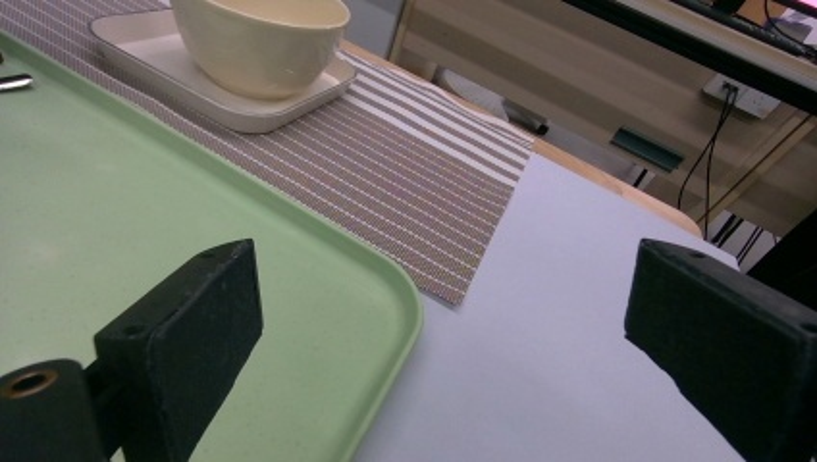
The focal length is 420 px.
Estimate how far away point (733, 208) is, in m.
1.277
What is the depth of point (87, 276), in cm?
16.5
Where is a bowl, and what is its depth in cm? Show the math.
Pixel: (263, 43)
Edge pixels: (187, 49), (336, 49)
Apparent size = 336 - 187 = 149 px
True size ≈ 9.8 cm
Distance = focal length × true size / apparent size = 420 × 9.8 / 149 = 27.6 cm
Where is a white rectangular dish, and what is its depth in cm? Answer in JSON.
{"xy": [139, 41], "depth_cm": 31.3}
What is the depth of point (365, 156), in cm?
30.0
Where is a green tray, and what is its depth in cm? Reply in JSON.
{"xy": [124, 199], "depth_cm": 19.9}
